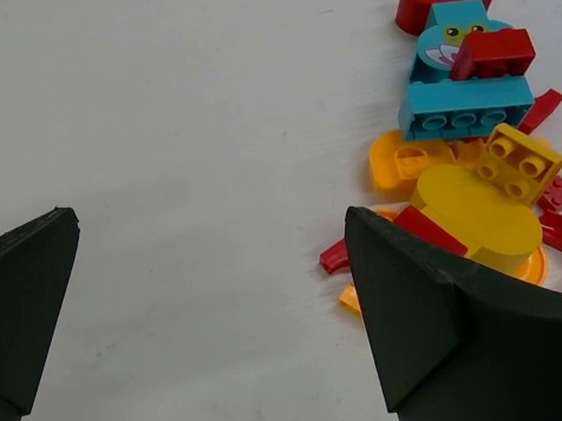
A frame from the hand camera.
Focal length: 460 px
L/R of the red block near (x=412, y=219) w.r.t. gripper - Right
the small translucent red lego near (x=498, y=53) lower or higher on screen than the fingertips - Higher
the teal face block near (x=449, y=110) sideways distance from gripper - 5.0 inches to the right
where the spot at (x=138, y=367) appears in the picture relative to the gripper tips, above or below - Below
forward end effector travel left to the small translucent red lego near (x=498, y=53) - 4.6 inches
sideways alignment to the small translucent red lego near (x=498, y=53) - 5.9 inches to the right
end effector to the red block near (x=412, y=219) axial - 1.3 inches
